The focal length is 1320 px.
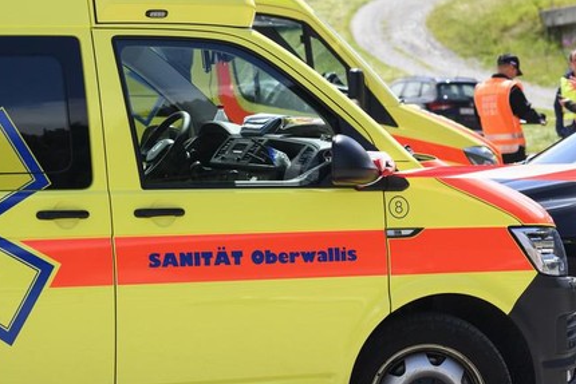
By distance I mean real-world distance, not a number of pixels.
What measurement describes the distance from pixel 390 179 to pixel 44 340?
153 cm

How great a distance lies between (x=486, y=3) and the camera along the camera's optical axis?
64.1m

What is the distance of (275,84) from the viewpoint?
5.57 meters

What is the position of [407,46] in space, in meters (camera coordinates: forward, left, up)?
(59.11, -5.39, 6.56)

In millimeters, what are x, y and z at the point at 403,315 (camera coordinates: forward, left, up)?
(5528, -484, -514)

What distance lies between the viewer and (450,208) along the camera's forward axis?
18.1ft

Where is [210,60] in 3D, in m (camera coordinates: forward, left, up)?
(5.49, 0.32, 0.55)

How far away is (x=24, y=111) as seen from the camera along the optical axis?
16.6ft

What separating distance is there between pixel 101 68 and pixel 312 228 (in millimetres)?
1057

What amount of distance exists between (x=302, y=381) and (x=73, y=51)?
161cm

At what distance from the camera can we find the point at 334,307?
5.35m

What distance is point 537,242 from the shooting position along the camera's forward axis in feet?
18.6

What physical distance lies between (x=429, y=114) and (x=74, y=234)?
5.71 metres

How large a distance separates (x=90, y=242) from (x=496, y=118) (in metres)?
8.60

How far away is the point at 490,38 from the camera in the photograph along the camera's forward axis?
58.4 metres

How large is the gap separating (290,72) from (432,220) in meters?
0.85

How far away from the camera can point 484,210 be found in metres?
5.58

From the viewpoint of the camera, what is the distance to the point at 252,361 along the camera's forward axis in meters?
5.26
